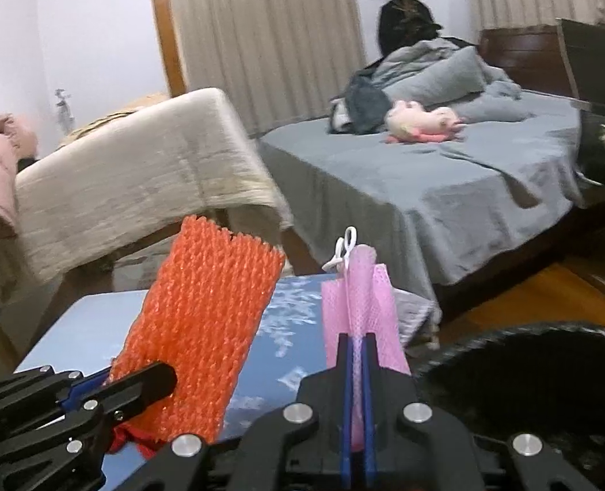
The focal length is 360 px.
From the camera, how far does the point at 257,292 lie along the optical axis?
0.646 feet

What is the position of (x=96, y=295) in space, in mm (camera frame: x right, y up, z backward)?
(-418, -94, -617)

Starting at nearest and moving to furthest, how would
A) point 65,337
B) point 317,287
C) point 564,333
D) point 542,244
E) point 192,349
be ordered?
point 192,349 → point 564,333 → point 317,287 → point 65,337 → point 542,244

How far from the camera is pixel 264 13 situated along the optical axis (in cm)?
227.8

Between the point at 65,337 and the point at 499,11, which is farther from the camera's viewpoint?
the point at 499,11

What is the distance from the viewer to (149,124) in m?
0.70

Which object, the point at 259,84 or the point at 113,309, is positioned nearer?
the point at 113,309

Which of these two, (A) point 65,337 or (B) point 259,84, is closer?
(A) point 65,337

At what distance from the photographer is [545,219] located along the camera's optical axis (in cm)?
94.1

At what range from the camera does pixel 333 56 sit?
2573 mm

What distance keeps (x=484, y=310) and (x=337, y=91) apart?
7.456ft

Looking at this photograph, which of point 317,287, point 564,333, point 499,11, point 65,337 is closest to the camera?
point 564,333

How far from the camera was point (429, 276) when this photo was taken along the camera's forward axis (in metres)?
0.86

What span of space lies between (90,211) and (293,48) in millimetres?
2303

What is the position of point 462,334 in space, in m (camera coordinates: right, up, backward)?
(0.465, -0.262, -0.938)

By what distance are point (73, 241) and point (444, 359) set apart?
821mm

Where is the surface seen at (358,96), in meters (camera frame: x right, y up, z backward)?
(0.259, 0.749, -1.640)

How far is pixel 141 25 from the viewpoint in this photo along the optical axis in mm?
2085

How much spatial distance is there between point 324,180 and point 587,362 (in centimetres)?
109.9

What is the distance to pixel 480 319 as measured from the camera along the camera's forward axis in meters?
0.97

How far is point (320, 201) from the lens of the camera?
1.37 metres

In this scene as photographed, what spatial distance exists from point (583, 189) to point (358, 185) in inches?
32.18

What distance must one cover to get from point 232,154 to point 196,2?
2.22 meters
